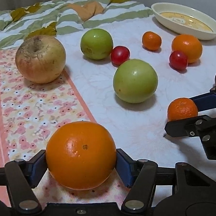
> Tell me the distance between the camera and pixel (24,19). Give it in m. No need to be exact.
0.88 meters.
> Find which of the dish located at (186,21) and pixel (180,142) lies farther from the camera.
The dish located at (186,21).
> Between the cloth located at (129,118) and pixel (208,68), how much farther out is the latter? Give it in m. No need to be exact.
0.08 meters.
> Which is at less depth: pixel (90,91) or pixel (89,8)?
Pixel (90,91).
> Say which is nearer to the lens: pixel (125,96) or pixel (197,125).
Pixel (197,125).
> How distant is pixel (90,91) from the cloth located at (129,118)? Give it in m. No need to be exact.
0.07 meters.
